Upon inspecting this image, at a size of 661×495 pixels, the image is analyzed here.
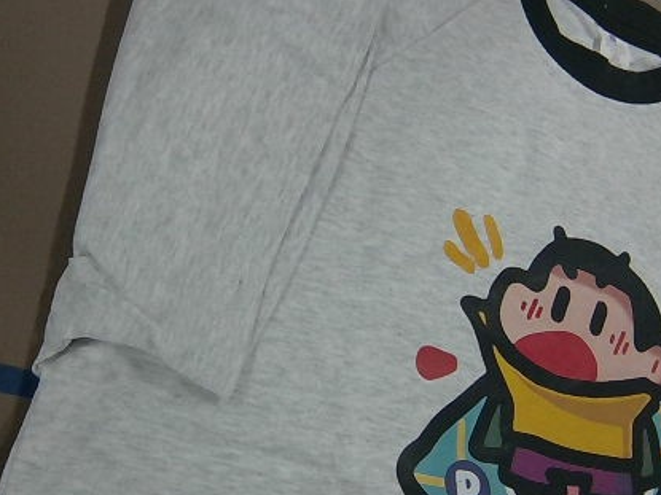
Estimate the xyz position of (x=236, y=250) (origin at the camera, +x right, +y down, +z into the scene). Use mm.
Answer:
(-40, 1, 315)

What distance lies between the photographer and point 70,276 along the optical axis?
281 millimetres

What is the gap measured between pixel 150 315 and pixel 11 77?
0.353 feet

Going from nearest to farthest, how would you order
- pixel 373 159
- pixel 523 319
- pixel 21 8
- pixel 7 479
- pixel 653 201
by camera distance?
pixel 7 479, pixel 21 8, pixel 373 159, pixel 523 319, pixel 653 201

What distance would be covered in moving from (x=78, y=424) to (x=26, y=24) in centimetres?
15.8

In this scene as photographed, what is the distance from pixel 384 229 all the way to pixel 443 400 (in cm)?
8.6

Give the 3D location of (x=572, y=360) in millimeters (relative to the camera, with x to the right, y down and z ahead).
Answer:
(128, 60, 394)

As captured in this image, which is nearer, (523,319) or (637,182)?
(523,319)

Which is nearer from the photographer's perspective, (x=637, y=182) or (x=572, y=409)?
(x=572, y=409)

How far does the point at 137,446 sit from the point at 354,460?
0.10 meters

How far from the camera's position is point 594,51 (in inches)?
17.22

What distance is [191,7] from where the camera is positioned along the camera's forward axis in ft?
1.06

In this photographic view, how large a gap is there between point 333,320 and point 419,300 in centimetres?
4.8

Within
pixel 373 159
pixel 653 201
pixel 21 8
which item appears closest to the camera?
pixel 21 8

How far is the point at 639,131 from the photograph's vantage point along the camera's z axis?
0.45 m

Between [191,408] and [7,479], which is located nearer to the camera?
[7,479]

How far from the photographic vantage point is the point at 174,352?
0.956ft

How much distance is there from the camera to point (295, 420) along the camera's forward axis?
0.32 m

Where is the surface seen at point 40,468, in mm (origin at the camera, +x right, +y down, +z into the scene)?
(-106, 81, 268)

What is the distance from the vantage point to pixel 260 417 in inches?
12.19

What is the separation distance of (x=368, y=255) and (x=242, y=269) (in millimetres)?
63

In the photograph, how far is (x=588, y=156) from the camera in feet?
1.39

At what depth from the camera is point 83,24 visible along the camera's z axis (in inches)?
11.99
